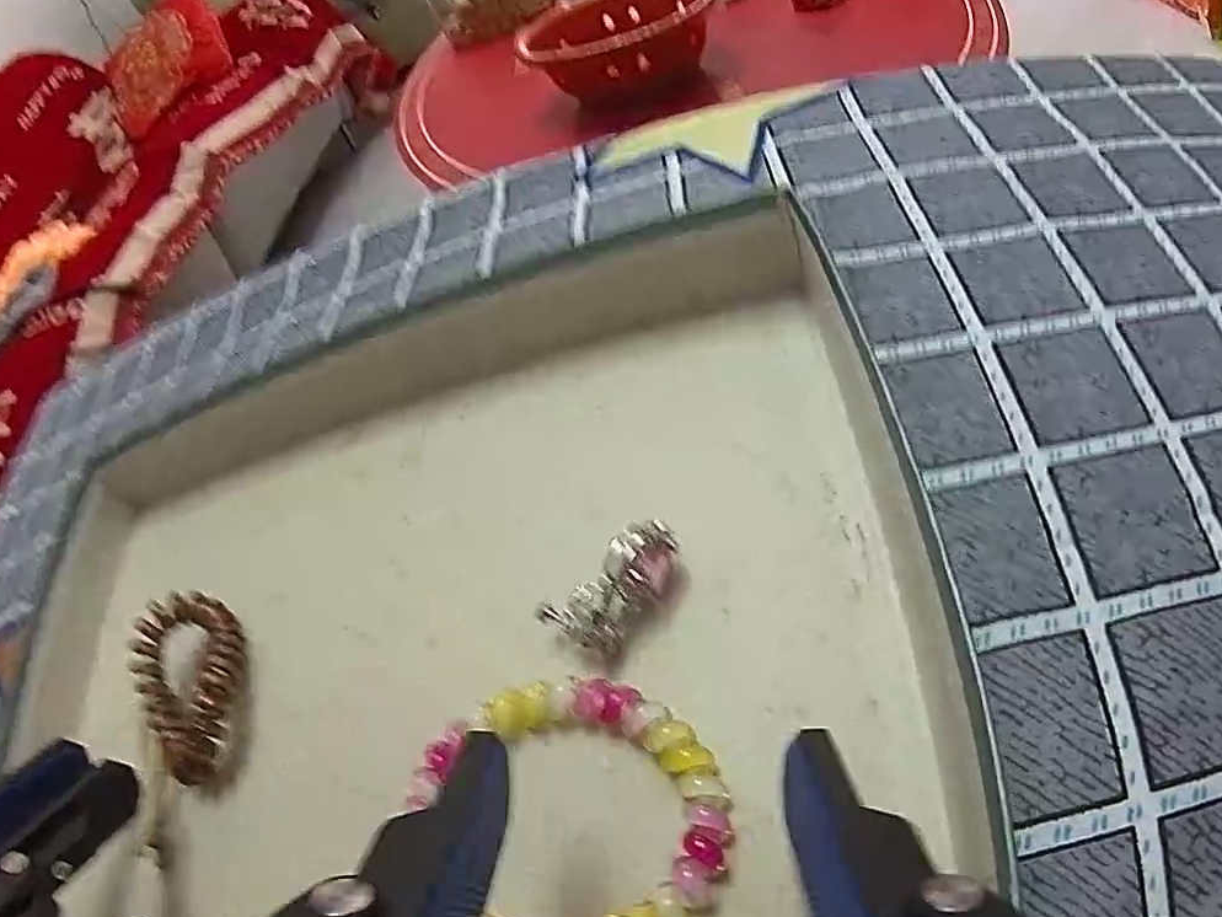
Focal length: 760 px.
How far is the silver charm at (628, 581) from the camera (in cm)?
16.9
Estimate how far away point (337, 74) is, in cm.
156.0
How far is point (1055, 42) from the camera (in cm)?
119.1
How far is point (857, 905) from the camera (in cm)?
7.8
